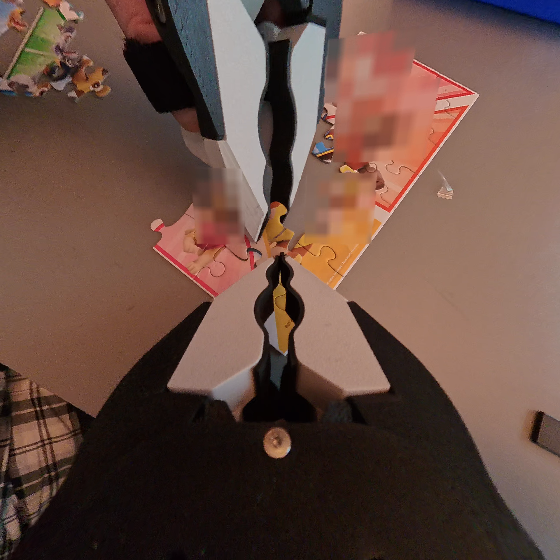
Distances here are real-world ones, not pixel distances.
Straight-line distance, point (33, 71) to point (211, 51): 24.3 cm.
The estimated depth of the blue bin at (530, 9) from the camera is 20.8 cm.
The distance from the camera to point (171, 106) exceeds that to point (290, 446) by 5.6 cm.
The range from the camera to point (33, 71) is 20.0 cm.
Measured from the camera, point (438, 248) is 16.4 cm away.
